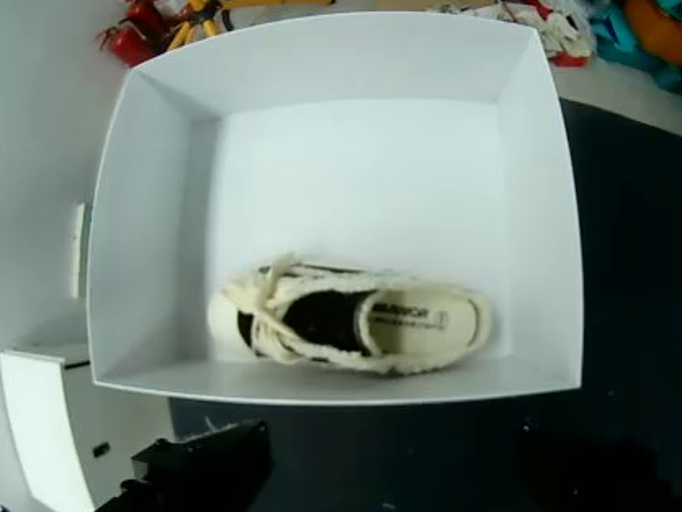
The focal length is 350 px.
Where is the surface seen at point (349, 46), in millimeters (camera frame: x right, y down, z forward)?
(0, -195, 279)

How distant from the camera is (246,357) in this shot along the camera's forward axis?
1.137 feet

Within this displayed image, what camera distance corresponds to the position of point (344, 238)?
35.2cm

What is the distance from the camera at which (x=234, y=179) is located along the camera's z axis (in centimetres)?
38.0

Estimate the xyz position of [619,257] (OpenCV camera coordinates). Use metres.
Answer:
(0.318, -0.011, 0.307)

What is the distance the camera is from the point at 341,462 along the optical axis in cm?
32.1

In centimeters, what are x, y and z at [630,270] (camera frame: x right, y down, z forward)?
(33.6, 0.4, 30.2)

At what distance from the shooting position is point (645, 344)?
0.286 m

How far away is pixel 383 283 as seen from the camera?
26.5 centimetres

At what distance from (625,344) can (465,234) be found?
23.7 centimetres

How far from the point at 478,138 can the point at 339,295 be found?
0.233 meters

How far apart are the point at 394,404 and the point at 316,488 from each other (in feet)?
0.446

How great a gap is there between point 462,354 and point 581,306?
0.123 metres

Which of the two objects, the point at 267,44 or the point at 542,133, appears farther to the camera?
the point at 267,44

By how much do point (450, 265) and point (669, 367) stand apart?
33.4 centimetres

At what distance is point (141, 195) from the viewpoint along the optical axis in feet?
1.029

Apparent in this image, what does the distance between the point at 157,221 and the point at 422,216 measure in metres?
0.284

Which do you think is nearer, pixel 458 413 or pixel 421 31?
pixel 421 31

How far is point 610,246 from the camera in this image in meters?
0.310

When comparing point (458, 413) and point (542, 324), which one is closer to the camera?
point (542, 324)

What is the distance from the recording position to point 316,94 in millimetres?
363
